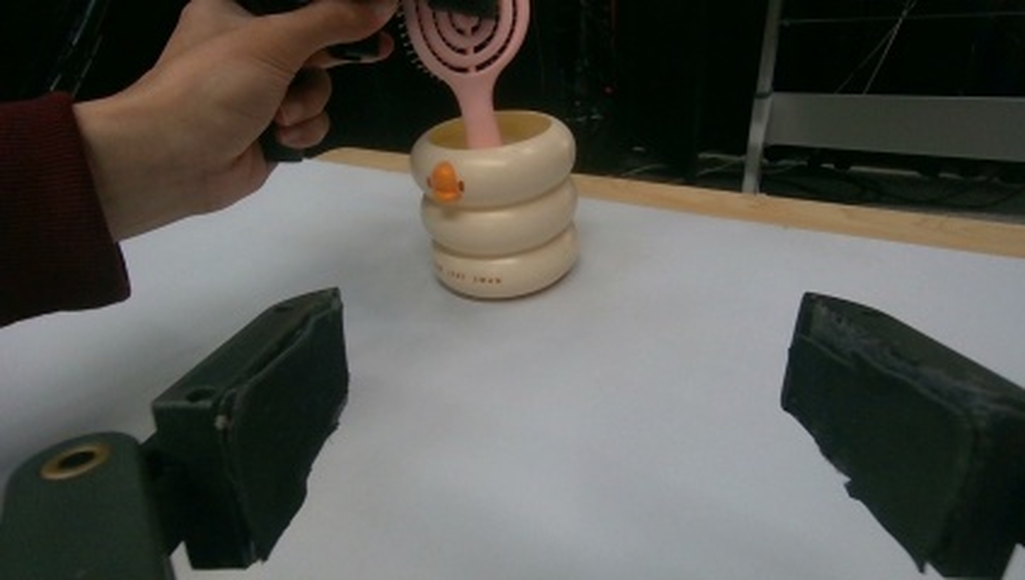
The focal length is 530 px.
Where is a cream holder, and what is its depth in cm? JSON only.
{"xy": [499, 192], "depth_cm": 29.6}
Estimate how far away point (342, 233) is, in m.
0.46
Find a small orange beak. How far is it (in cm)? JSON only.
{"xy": [443, 182], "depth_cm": 29.3}
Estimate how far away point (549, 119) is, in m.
0.33
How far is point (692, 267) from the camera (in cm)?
35.1
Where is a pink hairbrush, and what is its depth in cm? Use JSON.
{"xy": [465, 42], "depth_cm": 28.7}
